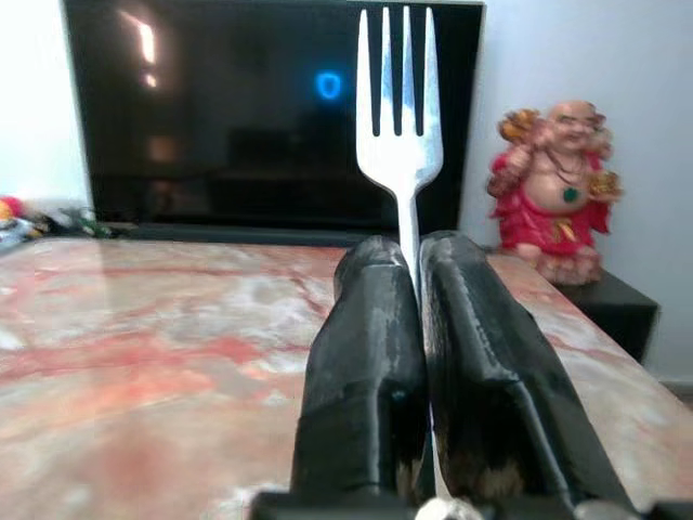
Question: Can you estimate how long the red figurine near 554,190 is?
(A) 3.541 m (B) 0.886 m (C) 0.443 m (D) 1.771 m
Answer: C

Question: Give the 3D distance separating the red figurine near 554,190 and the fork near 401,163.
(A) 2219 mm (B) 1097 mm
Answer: B

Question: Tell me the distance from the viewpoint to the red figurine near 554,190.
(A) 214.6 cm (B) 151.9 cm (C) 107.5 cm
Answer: C

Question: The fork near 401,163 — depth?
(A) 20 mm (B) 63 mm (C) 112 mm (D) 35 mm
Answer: C

